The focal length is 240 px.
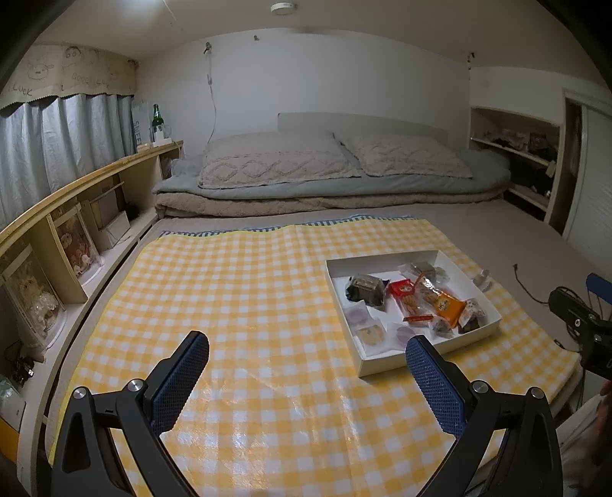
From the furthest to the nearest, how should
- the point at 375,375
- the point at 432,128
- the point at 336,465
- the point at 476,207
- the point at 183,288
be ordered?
the point at 432,128 → the point at 476,207 → the point at 183,288 → the point at 375,375 → the point at 336,465

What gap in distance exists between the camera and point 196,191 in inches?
35.31

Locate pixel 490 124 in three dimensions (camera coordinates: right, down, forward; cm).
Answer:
(146.9, -111.8, 125.9)

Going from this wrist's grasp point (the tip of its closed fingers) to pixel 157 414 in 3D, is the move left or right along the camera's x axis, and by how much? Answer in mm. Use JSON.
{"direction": "left", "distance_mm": 48}

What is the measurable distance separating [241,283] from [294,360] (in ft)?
0.790

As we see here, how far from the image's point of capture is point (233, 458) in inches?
9.01

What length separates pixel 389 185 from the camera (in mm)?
994

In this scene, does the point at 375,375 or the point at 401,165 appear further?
the point at 401,165

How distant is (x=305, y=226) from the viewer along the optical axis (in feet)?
2.545

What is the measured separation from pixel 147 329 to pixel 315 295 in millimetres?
351

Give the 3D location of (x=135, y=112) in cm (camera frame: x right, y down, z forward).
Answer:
(-101.5, -91.4, 96.5)

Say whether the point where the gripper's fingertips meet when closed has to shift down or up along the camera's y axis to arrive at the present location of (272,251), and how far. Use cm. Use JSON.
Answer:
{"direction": "up", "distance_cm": 7.1}

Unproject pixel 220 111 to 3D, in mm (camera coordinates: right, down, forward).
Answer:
(-485, -885, 1139)

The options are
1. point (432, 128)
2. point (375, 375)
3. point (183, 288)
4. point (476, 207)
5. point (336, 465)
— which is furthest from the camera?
point (432, 128)

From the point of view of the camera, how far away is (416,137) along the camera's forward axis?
1212 mm

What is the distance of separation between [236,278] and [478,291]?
0.552 m

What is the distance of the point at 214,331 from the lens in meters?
0.416

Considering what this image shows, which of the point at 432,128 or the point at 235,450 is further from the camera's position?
the point at 432,128

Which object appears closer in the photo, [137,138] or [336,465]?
[336,465]

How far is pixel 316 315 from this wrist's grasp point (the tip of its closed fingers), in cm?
33.1

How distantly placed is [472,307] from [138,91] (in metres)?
1.850

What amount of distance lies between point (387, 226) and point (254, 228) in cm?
44.0

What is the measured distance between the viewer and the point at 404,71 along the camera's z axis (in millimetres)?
1087

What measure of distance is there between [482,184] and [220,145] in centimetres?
144.5

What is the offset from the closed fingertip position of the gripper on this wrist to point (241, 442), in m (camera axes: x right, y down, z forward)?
(-0.083, 0.197, 0.119)

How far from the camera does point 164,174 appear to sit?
0.981 meters

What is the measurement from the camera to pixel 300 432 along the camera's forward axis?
10.46 inches
